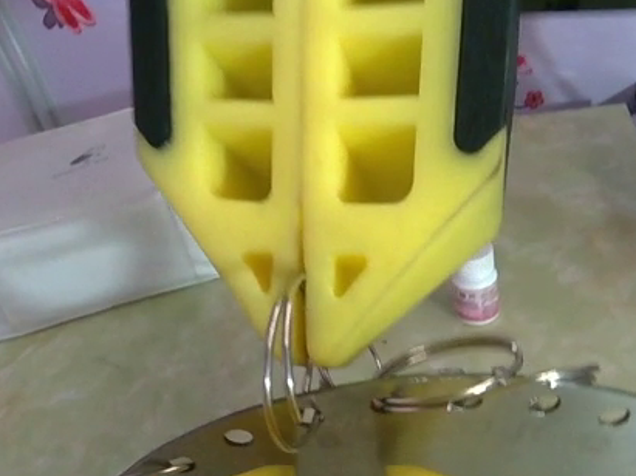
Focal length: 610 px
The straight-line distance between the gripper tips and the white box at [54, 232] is 41.9 cm.
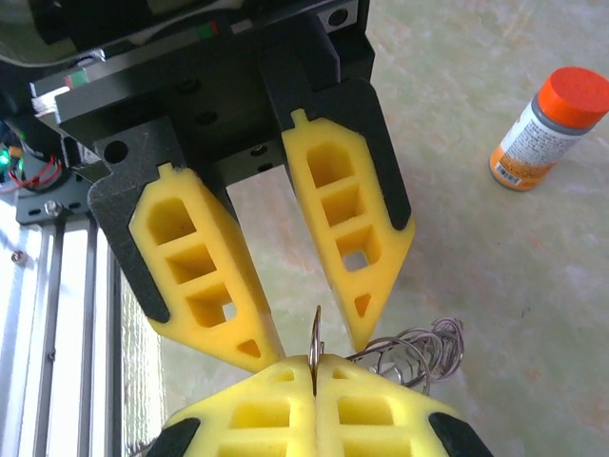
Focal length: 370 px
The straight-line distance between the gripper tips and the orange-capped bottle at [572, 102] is 30.6 cm.
